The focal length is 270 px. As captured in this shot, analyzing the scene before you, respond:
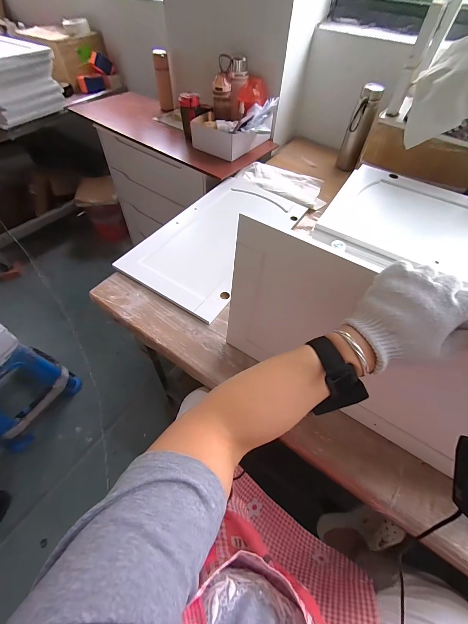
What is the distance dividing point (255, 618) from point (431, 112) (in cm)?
107.6

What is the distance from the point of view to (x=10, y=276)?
171.3cm

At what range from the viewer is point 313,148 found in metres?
1.262

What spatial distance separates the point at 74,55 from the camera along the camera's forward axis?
1477mm

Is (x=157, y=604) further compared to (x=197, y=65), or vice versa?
(x=197, y=65)

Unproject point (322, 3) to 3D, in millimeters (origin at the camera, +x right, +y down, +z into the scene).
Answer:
(320, -1118, 983)

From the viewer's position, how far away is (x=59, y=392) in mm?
1231

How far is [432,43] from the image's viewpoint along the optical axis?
83.5 cm

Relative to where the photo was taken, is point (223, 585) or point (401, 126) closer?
point (223, 585)

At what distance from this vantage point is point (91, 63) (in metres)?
1.536

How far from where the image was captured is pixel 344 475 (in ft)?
1.661

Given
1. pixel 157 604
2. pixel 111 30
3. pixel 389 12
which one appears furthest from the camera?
pixel 111 30

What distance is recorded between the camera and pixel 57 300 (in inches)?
62.85

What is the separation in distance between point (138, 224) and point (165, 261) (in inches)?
40.51

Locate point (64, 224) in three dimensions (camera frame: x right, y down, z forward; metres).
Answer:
(-1.102, -0.565, 1.756)

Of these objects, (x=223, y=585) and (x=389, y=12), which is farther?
(x=389, y=12)

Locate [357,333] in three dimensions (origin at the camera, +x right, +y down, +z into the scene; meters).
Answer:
(0.141, 0.025, 0.309)

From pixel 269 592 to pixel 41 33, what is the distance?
2.632 metres

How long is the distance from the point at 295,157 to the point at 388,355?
3.869 feet

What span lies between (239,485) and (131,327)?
1.458 feet

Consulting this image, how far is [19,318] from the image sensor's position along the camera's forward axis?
4.784 feet

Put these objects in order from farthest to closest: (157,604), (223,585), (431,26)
(431,26)
(223,585)
(157,604)

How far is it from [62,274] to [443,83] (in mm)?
1882
